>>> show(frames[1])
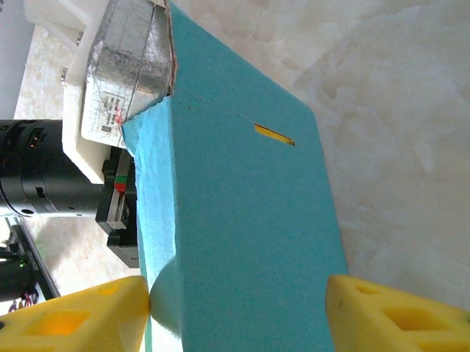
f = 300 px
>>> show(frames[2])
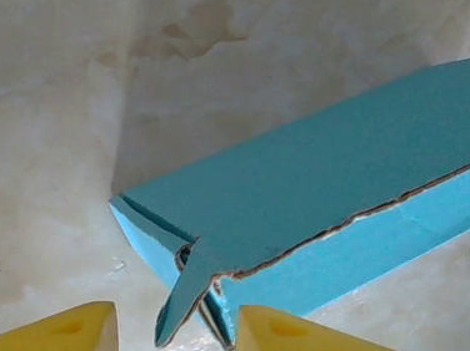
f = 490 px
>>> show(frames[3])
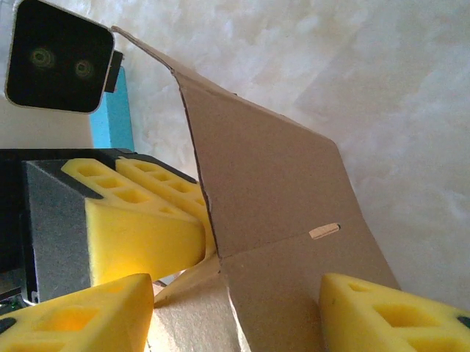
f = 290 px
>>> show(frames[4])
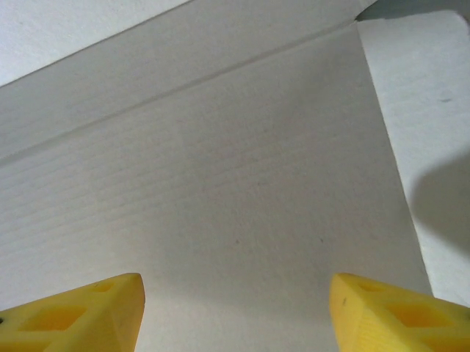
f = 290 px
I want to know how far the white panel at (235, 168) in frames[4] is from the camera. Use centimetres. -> roughly 10.4cm
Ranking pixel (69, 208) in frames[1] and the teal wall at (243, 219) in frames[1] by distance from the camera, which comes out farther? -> pixel (69, 208) in frames[1]
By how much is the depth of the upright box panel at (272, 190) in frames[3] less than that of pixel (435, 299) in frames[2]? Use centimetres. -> 20.5cm
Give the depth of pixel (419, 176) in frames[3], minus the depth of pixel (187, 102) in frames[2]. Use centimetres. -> -7.5cm
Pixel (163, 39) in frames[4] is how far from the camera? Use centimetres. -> roughly 10.2cm
